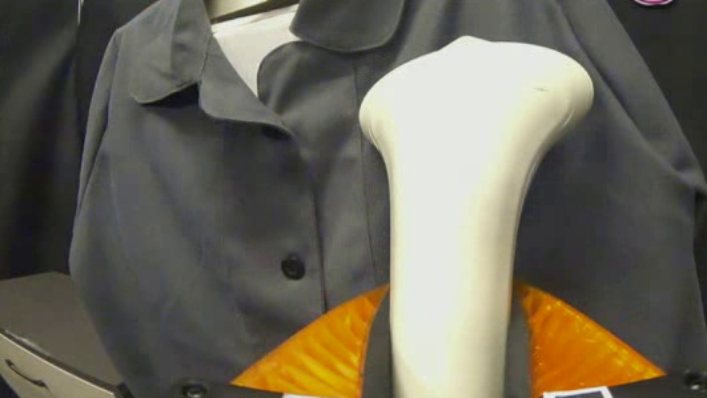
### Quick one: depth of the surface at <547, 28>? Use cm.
20.3 centimetres.

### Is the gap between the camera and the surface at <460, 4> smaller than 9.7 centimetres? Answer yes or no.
No

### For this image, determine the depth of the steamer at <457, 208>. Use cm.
I'd say 12.5 centimetres.

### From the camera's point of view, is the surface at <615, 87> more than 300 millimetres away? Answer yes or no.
No

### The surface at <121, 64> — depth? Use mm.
The camera is 325 millimetres from the surface at <121, 64>.

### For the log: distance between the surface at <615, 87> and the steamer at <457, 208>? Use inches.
~5.0 inches

